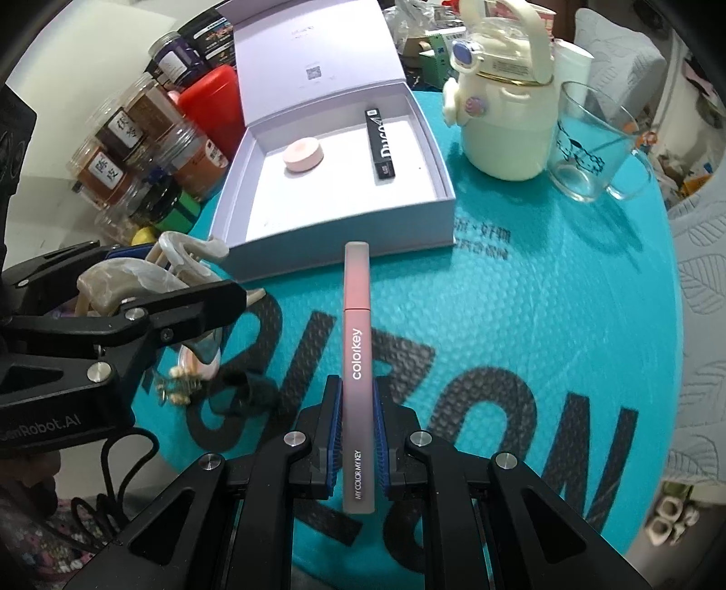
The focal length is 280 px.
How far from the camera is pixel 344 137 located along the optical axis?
1.044 feet

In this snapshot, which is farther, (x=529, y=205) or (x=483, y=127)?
(x=529, y=205)

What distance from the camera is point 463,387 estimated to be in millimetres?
189

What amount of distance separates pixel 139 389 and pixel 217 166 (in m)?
0.330

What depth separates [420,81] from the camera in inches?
14.05

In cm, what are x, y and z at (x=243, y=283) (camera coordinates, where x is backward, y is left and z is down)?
(-27.7, 12.0, -2.7)

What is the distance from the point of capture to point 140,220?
32.7 centimetres

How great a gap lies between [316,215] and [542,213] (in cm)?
23.1

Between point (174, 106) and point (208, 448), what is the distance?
42.9 cm

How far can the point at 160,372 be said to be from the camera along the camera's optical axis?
0.881ft

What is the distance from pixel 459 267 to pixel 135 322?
0.729ft

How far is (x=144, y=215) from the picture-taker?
30.6 cm

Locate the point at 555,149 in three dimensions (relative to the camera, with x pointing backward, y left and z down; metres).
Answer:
(-0.188, -0.193, -0.157)

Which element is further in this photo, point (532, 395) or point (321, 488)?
point (532, 395)

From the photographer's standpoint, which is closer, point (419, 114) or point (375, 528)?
point (375, 528)

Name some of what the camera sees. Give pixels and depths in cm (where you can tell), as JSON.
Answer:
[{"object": "black hair tie", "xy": [245, 395]}, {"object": "pink Colorkey lip tube", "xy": [356, 327], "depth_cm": 12.6}]

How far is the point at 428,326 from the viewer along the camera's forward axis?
21.2cm

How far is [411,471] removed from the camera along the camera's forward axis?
69mm
